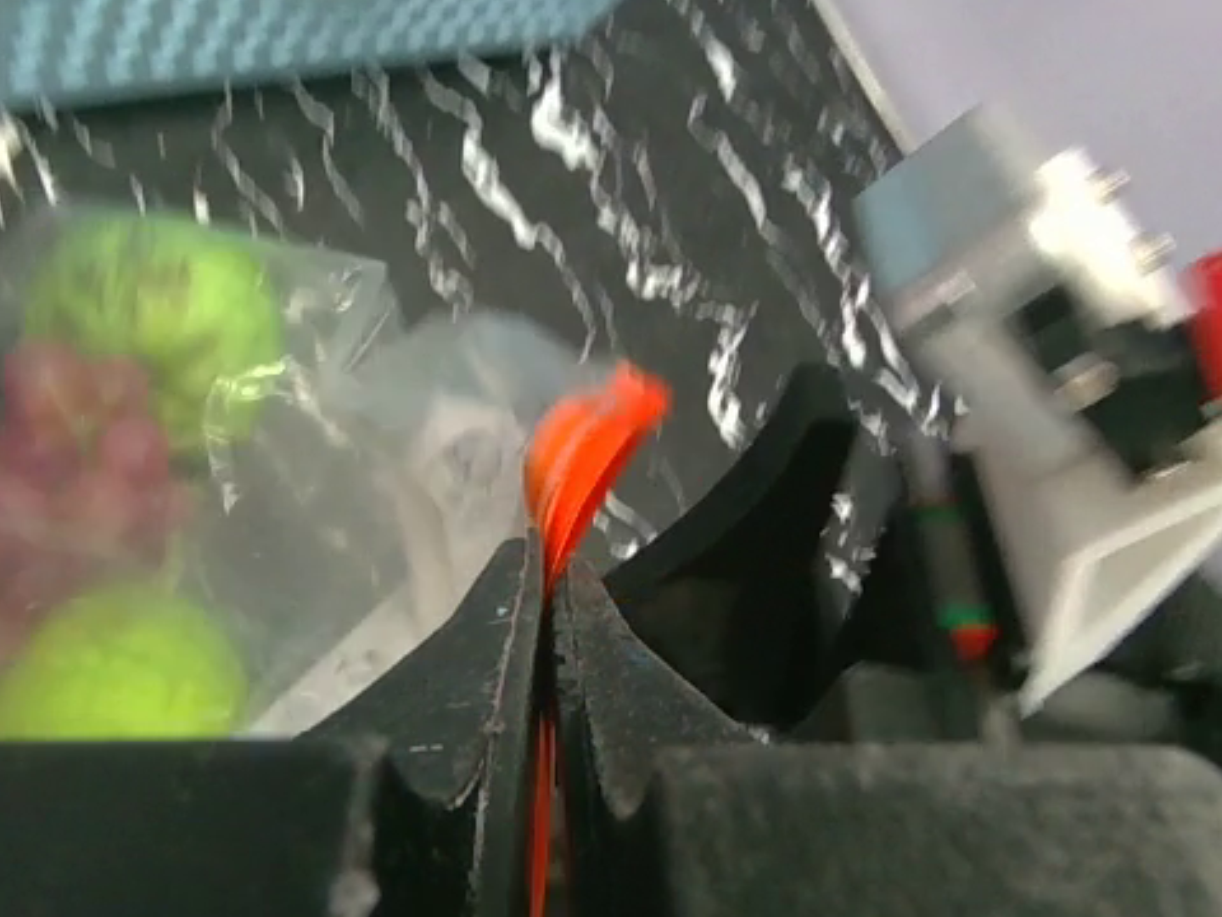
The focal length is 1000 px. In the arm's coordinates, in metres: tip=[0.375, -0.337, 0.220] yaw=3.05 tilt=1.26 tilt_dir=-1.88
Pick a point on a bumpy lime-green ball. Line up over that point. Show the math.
Bumpy lime-green ball: at (131, 663)
Where the gripper would land: (232, 661)
Offset right in the image ~ -0.027 m
Offset up in the image ~ -0.002 m
Image right, in the arm's axes = (cos(yaw), sin(yaw)) = (cos(3.05), sin(3.05)) = (-0.996, 0.091)
Image up, in the arm's axes = (-sin(yaw), cos(yaw)) = (-0.091, -0.996)
Move = offset right * image right + offset up * image up = -0.027 * (-0.996, 0.091) + (-0.002) * (-0.091, -0.996) = (0.027, 0.000) m
Target = tip + move = (0.375, -0.337) + (0.027, 0.000) = (0.402, -0.337) m
Length of the move = sqrt(0.027**2 + 0.000**2) = 0.027 m
Already lined up (within 0.02 m)? 0.027 >= 0.02, so no
